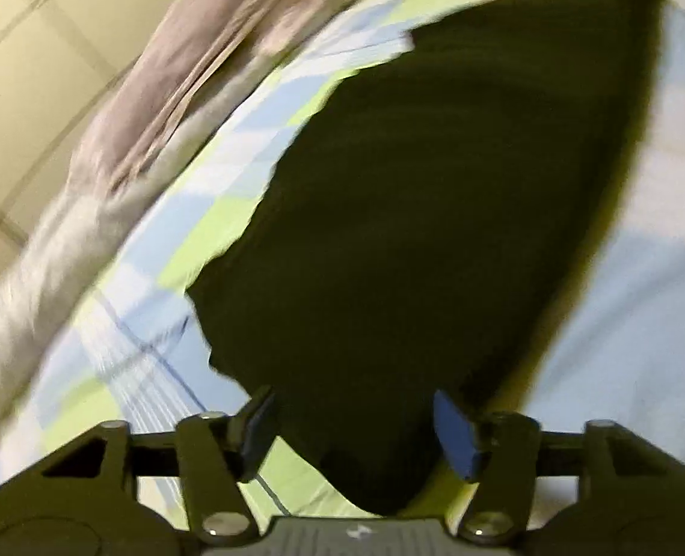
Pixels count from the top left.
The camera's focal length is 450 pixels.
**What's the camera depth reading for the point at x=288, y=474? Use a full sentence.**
The z-distance from the camera to the point at x=288, y=474 is 10.5 in.

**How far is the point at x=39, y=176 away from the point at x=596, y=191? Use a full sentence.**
Going straight from the point at x=39, y=176 to the point at x=596, y=191 covers 70.1 in.

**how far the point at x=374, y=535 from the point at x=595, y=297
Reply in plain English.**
Straight-line distance, the point at x=374, y=535 to the point at x=595, y=297: 7.9 in.

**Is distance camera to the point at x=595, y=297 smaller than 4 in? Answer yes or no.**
No.

